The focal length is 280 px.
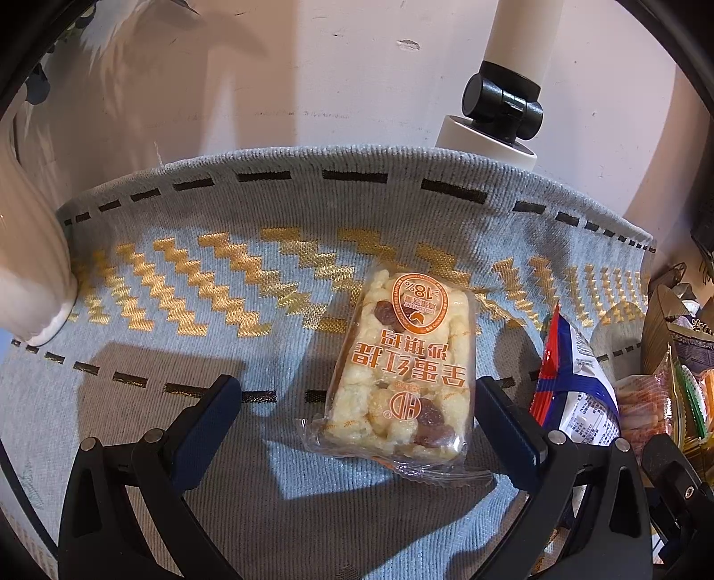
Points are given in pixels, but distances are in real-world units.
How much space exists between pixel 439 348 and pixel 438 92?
157mm

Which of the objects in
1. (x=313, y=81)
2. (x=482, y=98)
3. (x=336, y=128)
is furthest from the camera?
(x=336, y=128)

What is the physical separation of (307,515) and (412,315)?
3.69 inches

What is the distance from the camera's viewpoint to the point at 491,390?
90 millimetres

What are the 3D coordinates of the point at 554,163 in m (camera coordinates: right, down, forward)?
(0.168, -0.113, 0.163)

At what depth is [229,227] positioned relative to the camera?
0.132 metres

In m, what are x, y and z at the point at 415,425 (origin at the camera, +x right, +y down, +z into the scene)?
(0.019, 0.039, 0.077)

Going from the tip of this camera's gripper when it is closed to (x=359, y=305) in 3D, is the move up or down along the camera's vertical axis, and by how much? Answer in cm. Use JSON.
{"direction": "up", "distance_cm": 3.2}

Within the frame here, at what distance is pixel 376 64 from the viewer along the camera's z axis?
0.396ft

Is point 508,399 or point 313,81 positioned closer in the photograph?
point 508,399

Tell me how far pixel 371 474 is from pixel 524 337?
124mm

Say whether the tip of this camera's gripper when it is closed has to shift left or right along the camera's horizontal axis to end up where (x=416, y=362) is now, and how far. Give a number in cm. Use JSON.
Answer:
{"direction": "right", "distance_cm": 2.1}

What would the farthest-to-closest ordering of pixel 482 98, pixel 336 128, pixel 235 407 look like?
1. pixel 336 128
2. pixel 235 407
3. pixel 482 98

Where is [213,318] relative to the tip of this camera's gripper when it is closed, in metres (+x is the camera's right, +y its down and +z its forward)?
(-0.079, -0.023, 0.009)

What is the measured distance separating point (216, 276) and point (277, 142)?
97mm

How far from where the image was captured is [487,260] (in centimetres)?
11.9

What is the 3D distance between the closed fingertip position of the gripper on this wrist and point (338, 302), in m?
0.034

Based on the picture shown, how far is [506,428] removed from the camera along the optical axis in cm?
7.5

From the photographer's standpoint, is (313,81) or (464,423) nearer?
(464,423)

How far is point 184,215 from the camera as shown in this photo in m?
0.126

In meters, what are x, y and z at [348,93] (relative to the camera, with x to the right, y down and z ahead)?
(-0.004, -0.126, 0.135)

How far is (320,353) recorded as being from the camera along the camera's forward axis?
122 mm

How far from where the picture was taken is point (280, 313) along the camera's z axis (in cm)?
13.8

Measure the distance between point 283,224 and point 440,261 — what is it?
0.078 m

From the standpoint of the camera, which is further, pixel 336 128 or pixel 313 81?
pixel 336 128

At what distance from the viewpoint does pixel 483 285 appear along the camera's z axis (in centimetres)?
13.2

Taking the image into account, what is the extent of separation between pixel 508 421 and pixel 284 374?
9.2 centimetres
